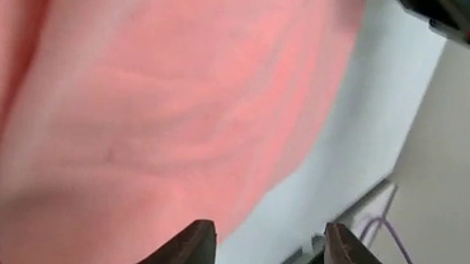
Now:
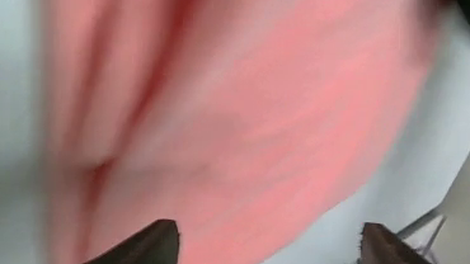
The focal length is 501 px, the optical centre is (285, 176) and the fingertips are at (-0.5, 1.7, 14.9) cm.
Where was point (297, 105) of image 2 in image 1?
[210, 79]
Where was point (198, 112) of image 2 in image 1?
[90, 95]
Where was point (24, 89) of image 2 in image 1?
out of view
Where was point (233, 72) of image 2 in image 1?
[120, 42]
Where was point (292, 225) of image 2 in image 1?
[238, 207]
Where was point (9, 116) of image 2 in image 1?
out of view
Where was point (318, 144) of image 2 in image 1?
[247, 119]
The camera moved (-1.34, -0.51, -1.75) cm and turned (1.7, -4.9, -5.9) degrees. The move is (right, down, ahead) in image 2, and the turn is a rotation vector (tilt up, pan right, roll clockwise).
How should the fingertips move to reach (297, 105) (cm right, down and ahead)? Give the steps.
Same point in image 1: (210, 79)
Lens distortion: small
Without the rotation = (210, 79) rotated by (-1.7, 4.9, 5.9) degrees = (263, 90)
Parallax in x = 263 - 297 = -34 px
Pixels from centre = 263 - 285 = -22 px
Depth = (focal length * move right - pixels from centre * move ahead) / parallax = (501 * (-1.34) - (-22) * (-1.75)) / (-34) = (-671.34 - 38.5) / (-34) = -709.84 / (-34) = 20.9 cm
Right of the camera = (x - centre x) * depth / focal length = (297 - 285) * 20.9 / 501 = 0.5 cm
Down from the camera = (y - centre y) * depth / focal length = (105 - 176) * 20.9 / 501 = -3.0 cm
Offset = (right, down, depth) - fingertips = (0.5, -3.0, 20.9) - (-0.5, 1.7, 14.9) = (1.0, -4.7, 6.0) cm
Between the fingers? no
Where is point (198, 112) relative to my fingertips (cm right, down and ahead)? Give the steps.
Same point in image 1: (90, 95)
Lens distortion: small
Without the rotation = (90, 95) rotated by (-1.7, 4.9, 5.9) degrees = (147, 95)
Parallax in x = 147 - 198 = -51 px
Pixels from centre = 147 - 285 = -138 px
Depth = (focal length * move right - pixels from centre * move ahead) / parallax = (501 * (-1.34) - (-138) * (-1.75)) / (-51) = (-671.34 - 241.5) / (-51) = -912.84 / (-51) = 17.9 cm
Right of the camera = (x - centre x) * depth / focal length = (198 - 285) * 17.9 / 501 = -3.1 cm
Down from the camera = (y - centre y) * depth / focal length = (112 - 176) * 17.9 / 501 = -2.3 cm
Offset = (right, down, depth) - fingertips = (-3.1, -2.3, 17.9) - (-0.5, 1.7, 14.9) = (-2.6, -4.0, 3.0) cm
Between the fingers? no
